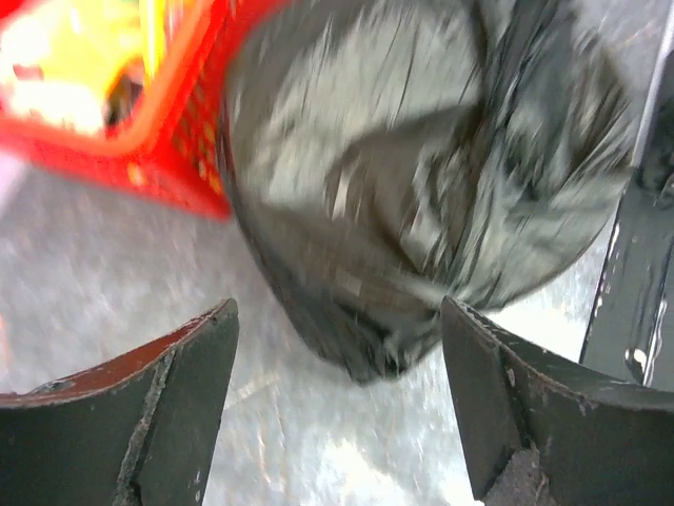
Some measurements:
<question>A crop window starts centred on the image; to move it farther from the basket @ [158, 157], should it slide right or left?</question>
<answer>Right</answer>
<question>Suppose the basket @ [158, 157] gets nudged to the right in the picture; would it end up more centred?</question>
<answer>Yes</answer>
